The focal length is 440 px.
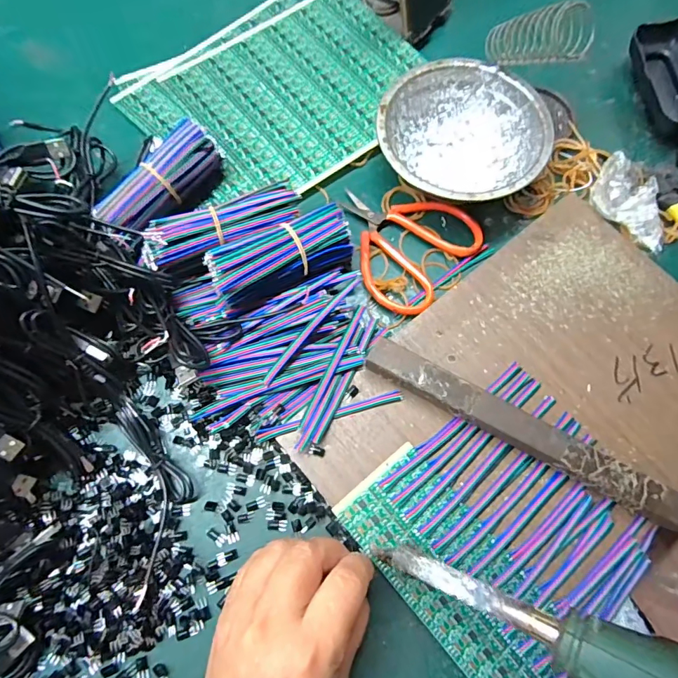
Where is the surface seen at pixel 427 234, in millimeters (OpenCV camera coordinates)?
(69, -78, 342)

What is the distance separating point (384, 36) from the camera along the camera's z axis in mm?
411

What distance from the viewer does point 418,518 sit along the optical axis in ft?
0.866

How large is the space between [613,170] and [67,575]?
45.9 cm

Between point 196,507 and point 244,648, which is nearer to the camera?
point 244,648

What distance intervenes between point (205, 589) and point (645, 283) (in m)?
0.371

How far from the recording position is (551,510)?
26.8 centimetres

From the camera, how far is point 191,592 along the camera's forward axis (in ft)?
0.836

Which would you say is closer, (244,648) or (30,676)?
(244,648)

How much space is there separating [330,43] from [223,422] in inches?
13.57

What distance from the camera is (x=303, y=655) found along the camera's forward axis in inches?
7.24

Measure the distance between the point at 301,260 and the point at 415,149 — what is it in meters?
0.151

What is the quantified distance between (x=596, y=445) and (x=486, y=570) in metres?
0.113

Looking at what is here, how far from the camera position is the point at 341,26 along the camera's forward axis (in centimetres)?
41.7

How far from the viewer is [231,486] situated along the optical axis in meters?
0.279

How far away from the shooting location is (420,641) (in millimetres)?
245

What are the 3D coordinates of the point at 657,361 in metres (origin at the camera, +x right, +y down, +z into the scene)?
(0.227, 0.017, 0.303)

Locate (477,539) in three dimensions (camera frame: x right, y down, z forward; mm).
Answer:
(86, 124, 259)

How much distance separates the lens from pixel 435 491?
27.0 cm

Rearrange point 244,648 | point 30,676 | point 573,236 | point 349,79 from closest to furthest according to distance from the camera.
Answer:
point 244,648, point 30,676, point 573,236, point 349,79

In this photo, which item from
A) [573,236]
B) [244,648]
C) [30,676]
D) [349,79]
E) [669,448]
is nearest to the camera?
[244,648]

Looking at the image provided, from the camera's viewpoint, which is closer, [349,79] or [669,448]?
[669,448]

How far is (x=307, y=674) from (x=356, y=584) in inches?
1.68
